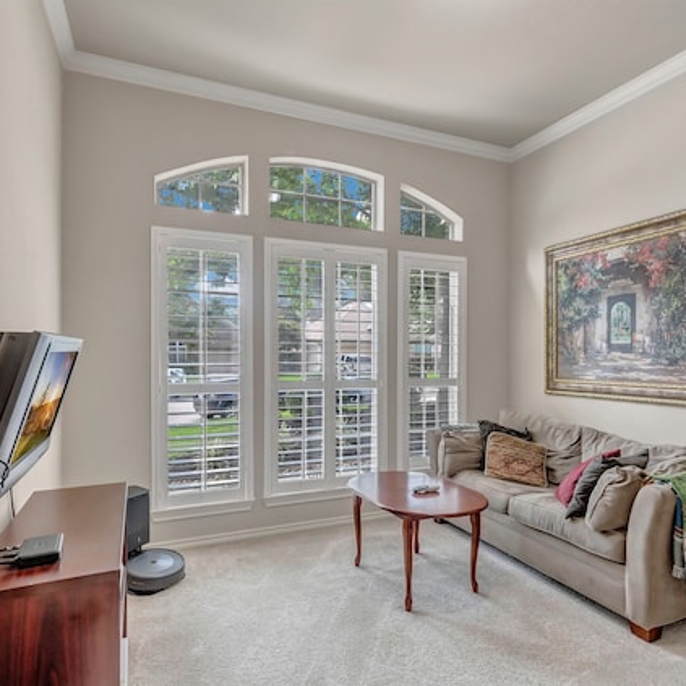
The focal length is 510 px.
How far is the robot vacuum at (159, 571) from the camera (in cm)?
288.1
